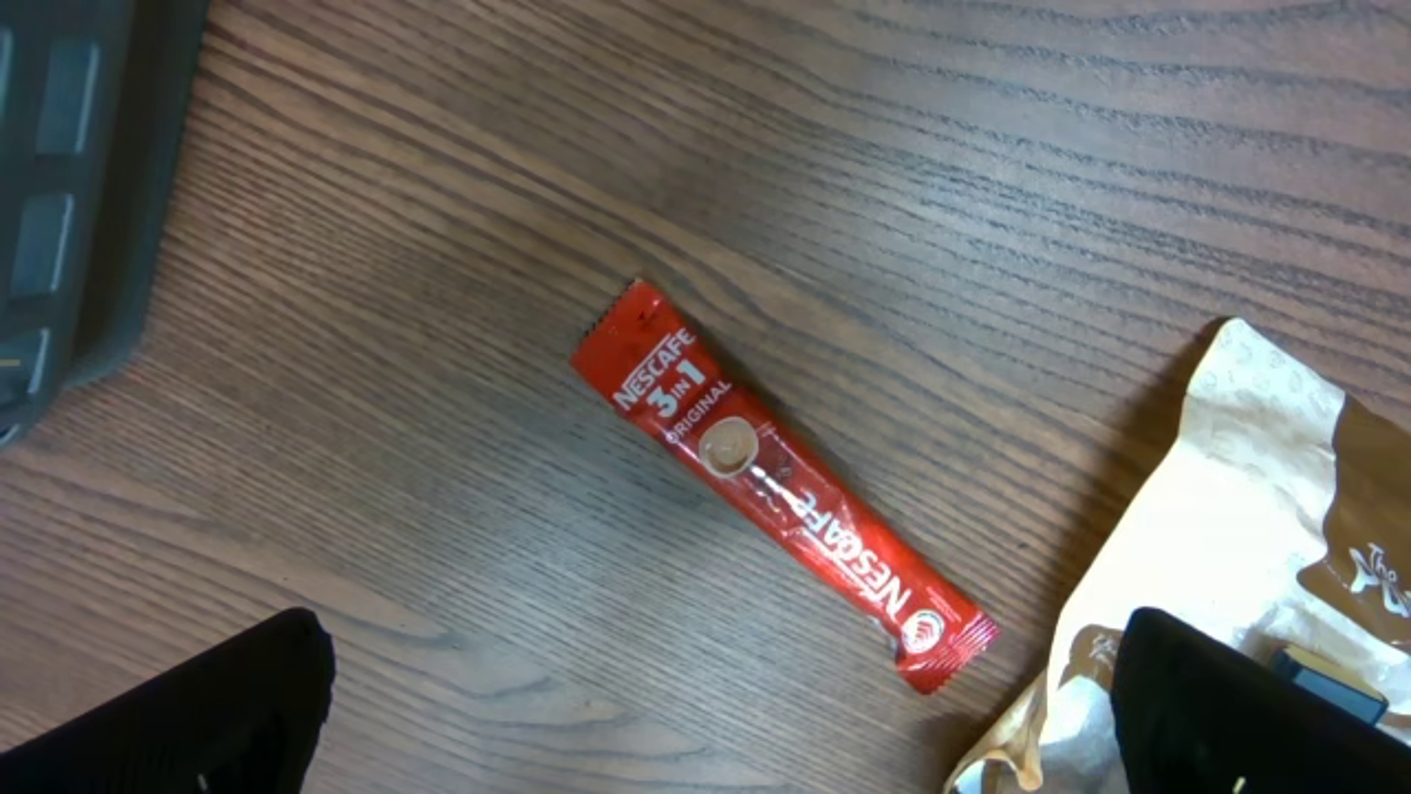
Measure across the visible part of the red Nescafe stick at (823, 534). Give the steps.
Real span ≈ 15.4 cm
Edges: (604, 318), (957, 667)
Span in the image = √((957 − 604)² + (667 − 318)²) = 496 px
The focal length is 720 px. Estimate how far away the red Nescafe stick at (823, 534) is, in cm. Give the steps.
Distance = focal length × real span / span in the image = 720 × 15.4 / 496 = 22.4 cm
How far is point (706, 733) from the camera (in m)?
0.254
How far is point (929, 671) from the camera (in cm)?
22.5
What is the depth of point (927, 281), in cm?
20.3
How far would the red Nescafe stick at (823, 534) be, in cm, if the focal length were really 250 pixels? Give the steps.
Distance = focal length × real span / span in the image = 250 × 15.4 / 496 = 7.8 cm
